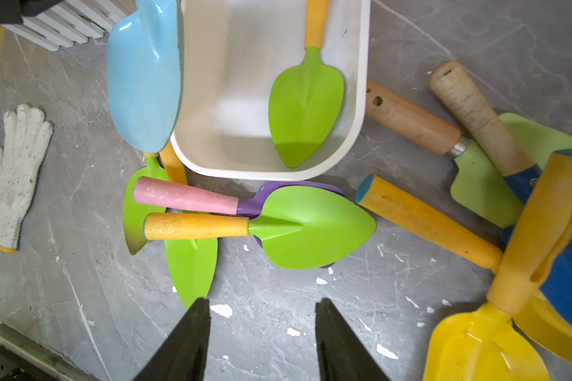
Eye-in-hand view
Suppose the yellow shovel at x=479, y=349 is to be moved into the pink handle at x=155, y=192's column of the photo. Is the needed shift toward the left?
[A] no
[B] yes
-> B
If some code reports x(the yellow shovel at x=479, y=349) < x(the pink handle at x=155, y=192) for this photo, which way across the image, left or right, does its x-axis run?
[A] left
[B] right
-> A
